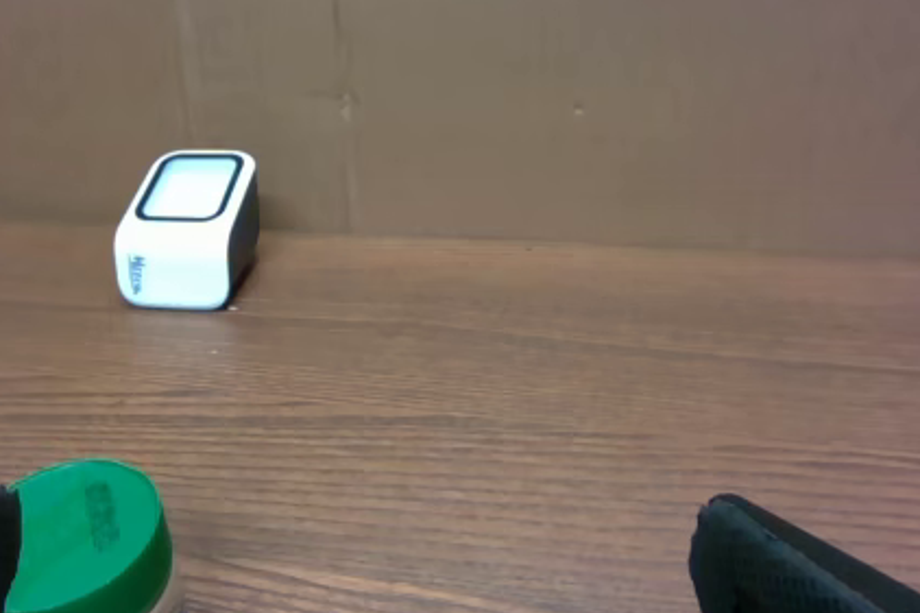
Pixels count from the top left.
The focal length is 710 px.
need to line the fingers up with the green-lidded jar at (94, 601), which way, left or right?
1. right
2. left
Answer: 2.
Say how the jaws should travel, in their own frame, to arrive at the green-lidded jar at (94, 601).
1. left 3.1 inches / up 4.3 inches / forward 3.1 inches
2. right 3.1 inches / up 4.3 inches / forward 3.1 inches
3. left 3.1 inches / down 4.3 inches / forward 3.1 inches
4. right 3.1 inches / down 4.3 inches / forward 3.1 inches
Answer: 3.
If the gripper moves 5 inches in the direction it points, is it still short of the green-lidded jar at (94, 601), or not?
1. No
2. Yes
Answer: 1.
